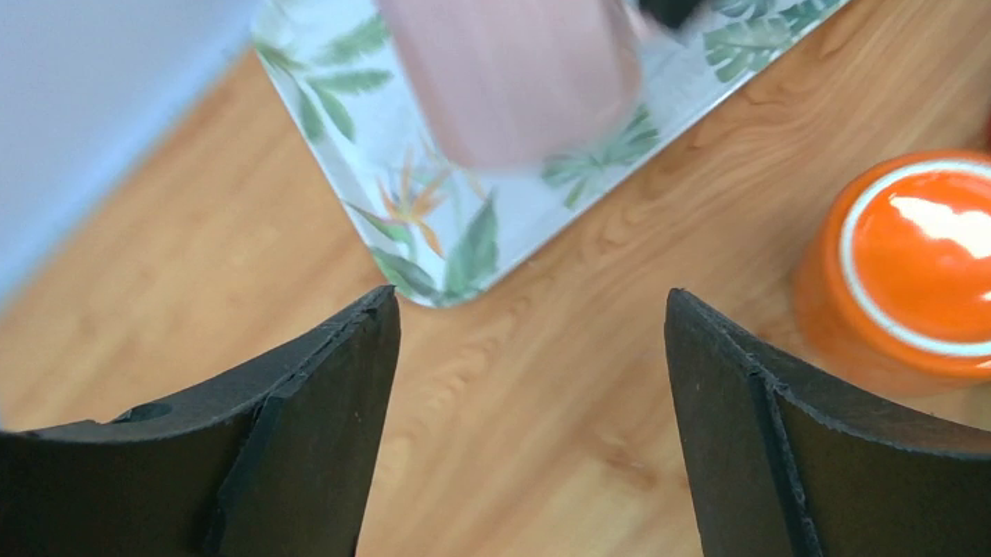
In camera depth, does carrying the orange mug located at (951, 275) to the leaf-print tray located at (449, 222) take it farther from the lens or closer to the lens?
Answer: Farther
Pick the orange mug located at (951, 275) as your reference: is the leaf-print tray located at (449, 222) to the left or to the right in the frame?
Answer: Left
